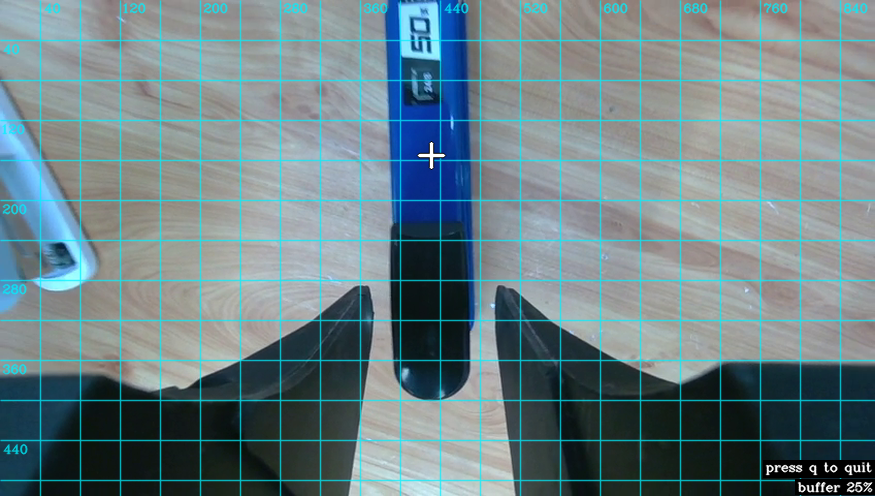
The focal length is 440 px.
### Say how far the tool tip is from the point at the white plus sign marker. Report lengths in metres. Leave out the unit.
0.048

